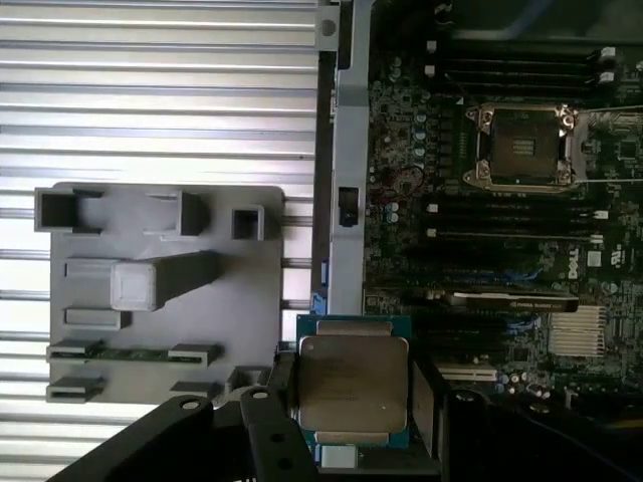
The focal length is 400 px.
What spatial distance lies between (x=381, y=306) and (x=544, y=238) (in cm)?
15.5

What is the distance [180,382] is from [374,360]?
0.911ft

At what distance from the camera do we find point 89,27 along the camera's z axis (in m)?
0.370

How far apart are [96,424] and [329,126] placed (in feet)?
1.187

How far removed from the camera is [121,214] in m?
0.369

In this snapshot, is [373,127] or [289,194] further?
[289,194]

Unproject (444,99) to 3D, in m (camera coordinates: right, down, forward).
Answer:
(0.106, -0.127, 0.344)

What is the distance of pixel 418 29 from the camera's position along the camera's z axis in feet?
1.074

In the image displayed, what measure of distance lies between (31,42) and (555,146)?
19.27 inches

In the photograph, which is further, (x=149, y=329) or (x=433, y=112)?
(x=149, y=329)

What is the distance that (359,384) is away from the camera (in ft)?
0.513

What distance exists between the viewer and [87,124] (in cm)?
37.3

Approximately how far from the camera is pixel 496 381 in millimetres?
347

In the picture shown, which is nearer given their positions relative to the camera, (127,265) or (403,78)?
(127,265)

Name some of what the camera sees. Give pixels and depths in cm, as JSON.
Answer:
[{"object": "cpu", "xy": [351, 387], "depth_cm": 15.6}]

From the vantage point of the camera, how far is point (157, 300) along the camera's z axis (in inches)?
9.20

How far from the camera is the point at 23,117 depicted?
37.4 centimetres

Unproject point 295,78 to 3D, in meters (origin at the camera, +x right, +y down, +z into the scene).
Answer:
(-0.025, -0.155, 0.366)
